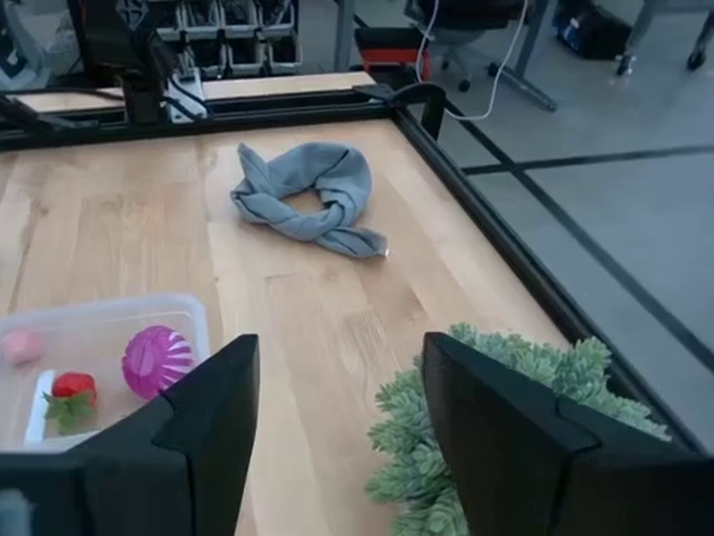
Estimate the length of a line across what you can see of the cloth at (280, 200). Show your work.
Real size: about 14.9 cm
Endpoints: (232, 200), (366, 200)
Size in the image = 366 - 232 = 134 px
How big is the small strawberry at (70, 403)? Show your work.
Real size: about 4.4 cm
Endpoints: (70, 372), (70, 432)
Size in the image = 432 - 372 = 60 px
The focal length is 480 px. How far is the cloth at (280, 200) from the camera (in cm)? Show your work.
Depth = focal length * real size / size in the image = 480 * 14.9 / 134 = 53.4 cm
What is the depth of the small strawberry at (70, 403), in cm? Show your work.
Depth = focal length * real size / size in the image = 480 * 4.4 / 60 = 35.2 cm
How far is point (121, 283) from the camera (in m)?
0.470
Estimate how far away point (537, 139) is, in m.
2.499
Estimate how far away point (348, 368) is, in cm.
40.4
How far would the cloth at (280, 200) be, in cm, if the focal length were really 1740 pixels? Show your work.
Depth = focal length * real size / size in the image = 1740 * 14.9 / 134 = 193.5 cm
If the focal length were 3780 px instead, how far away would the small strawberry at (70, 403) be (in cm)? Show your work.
Depth = focal length * real size / size in the image = 3780 * 4.4 / 60 = 277.2 cm
